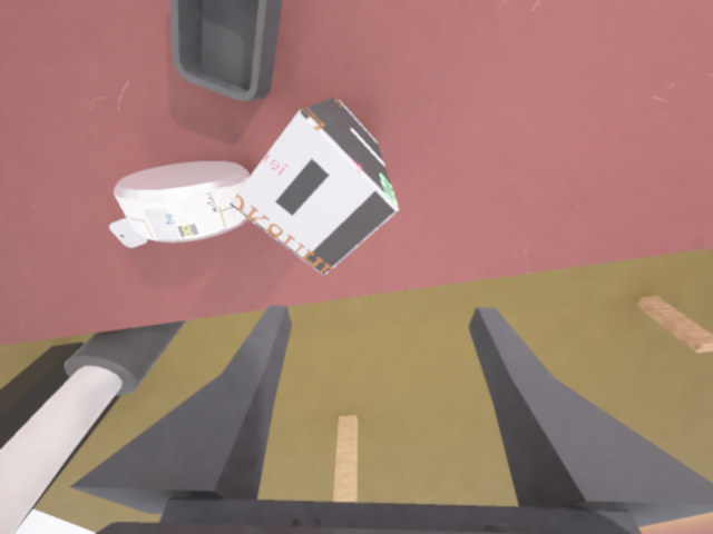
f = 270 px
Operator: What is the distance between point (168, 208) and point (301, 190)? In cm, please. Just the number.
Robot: 11.8
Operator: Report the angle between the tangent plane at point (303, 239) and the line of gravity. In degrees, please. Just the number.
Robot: 90
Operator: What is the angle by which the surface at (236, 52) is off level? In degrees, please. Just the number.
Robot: 0
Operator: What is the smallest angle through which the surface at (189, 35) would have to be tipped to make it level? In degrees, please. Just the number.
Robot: 90
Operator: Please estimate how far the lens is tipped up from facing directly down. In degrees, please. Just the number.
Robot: 34
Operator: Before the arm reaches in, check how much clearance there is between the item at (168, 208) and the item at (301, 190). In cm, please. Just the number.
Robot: 4.0
